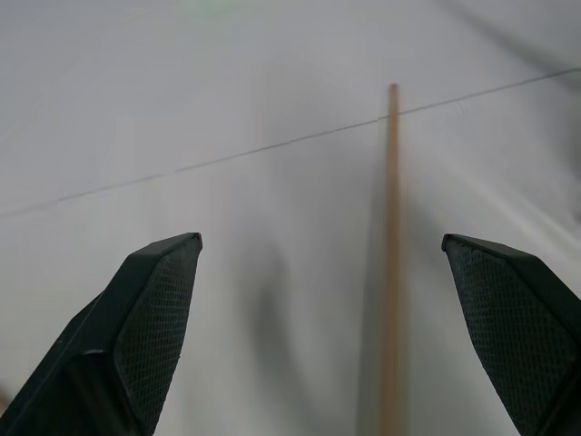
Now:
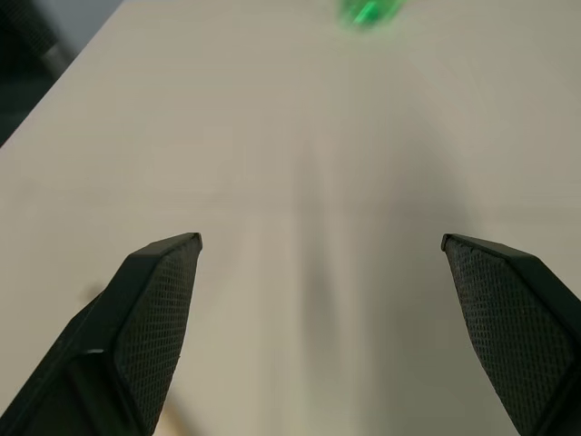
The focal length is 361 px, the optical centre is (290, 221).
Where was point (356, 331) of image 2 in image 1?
[244, 285]
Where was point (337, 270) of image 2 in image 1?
[215, 232]
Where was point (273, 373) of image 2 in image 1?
hidden
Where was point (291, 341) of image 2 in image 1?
hidden
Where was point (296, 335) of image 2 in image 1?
hidden
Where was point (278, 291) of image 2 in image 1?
hidden
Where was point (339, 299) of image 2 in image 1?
[223, 259]
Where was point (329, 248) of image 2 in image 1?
[204, 214]
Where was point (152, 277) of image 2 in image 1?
on the gripper
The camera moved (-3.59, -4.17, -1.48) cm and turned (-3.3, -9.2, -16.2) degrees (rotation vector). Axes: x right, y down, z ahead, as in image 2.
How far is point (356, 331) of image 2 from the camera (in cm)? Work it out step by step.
Same point in image 1: (244, 285)
Lens distortion: small
Without the rotation = (244, 285) rotated by (3.3, 9.2, 16.2) degrees = (289, 256)
Shift in y = 256 − 331 = -75 px
Pixels from centre = 256 − 221 = 35 px
Depth = (focal length × move down − pixels from centre × move ahead) ÷ shift = (361 × (-4.17) − 35 × (-1.48)) ÷ (-75) = (-1505.37 − (-51.8)) ÷ (-75) = -1453.57 ÷ (-75) = 19.4 cm
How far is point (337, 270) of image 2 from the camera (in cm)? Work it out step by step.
Same point in image 1: (215, 232)
Lens distortion: small
Without the rotation = (215, 232) rotated by (3.3, 9.2, 16.2) degrees = (276, 199)
Shift in y = 199 − 270 = -71 px
Pixels from centre = 199 − 221 = -22 px
Depth = (focal length × move down − pixels from centre × move ahead) ÷ shift = (361 × (-4.17) − (-22) × (-1.48)) ÷ (-71) = (-1505.37 − 32.56) ÷ (-71) = -1537.93 ÷ (-71) = 21.7 cm
